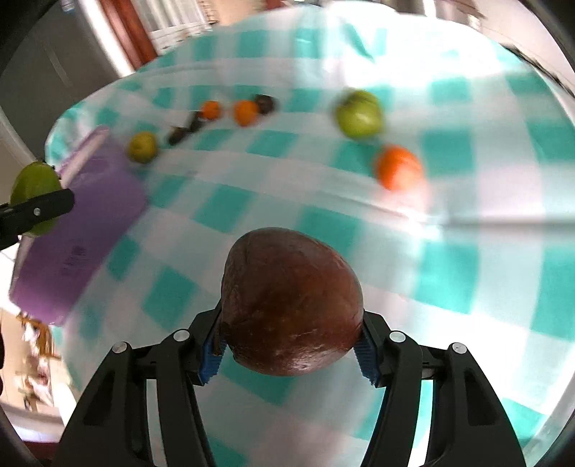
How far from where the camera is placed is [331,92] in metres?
0.282

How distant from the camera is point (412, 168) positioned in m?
0.170

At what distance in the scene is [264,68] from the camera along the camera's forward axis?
0.948ft

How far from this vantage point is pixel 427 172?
164 millimetres

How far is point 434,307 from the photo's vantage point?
0.449ft

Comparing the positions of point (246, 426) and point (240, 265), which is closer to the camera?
point (240, 265)

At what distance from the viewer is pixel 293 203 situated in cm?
21.2

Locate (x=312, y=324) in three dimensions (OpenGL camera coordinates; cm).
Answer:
(0.8, -3.0, -7.3)

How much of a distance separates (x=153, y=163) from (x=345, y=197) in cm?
33.7

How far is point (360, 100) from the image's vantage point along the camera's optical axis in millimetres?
199

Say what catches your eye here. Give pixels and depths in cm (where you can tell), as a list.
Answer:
- brown round fruit (291, 302): 7.4 cm
- held green tomato (34, 187)
- purple box (79, 234)
- small yellow-green fruit (143, 146): 29.9 cm

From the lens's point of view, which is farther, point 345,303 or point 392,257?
point 392,257

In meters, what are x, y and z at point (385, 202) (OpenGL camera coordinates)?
(0.091, 0.035, -0.191)

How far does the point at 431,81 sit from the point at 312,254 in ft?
0.938

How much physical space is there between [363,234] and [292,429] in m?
0.167

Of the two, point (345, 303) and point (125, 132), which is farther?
point (125, 132)

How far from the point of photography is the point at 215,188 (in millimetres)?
249

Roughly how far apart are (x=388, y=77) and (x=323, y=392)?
36.9 centimetres
